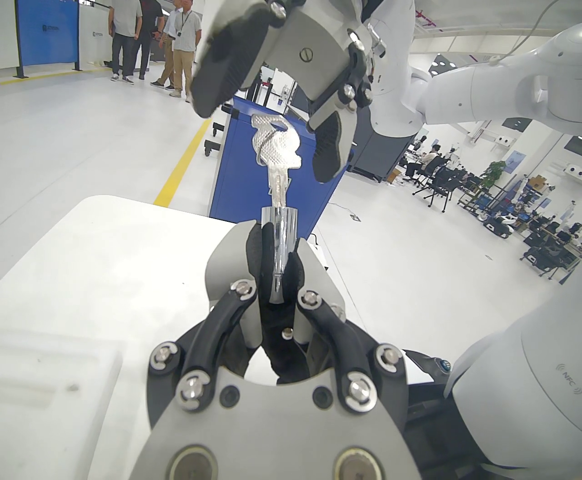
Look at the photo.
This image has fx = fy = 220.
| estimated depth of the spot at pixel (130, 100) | 2.99 m |
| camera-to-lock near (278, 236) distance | 0.11 m |
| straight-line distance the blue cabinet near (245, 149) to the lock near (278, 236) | 0.97 m |
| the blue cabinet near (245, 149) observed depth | 0.97 m |
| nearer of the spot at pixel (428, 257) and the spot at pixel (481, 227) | the spot at pixel (428, 257) |
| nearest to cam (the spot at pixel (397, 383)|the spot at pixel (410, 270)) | the spot at pixel (397, 383) |
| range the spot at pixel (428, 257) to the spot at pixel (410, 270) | 0.58 m |
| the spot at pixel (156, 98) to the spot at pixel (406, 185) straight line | 5.49 m |
